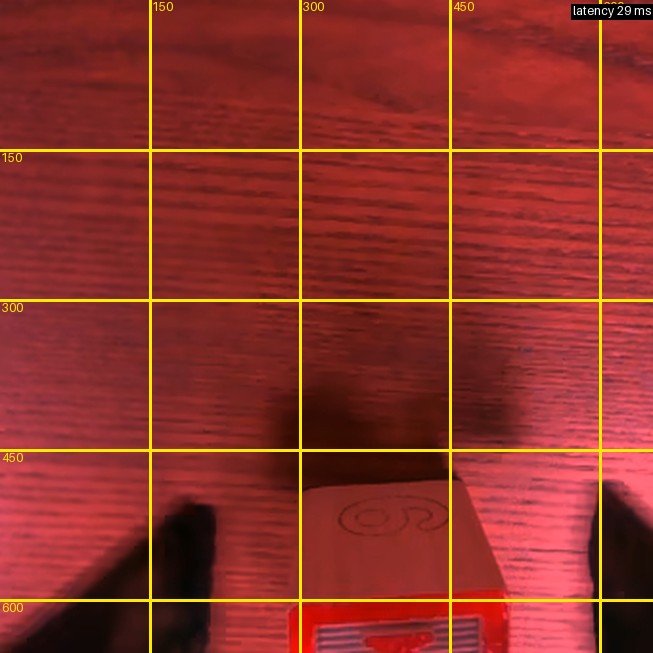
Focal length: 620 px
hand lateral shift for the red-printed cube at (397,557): Right 0.004 metres
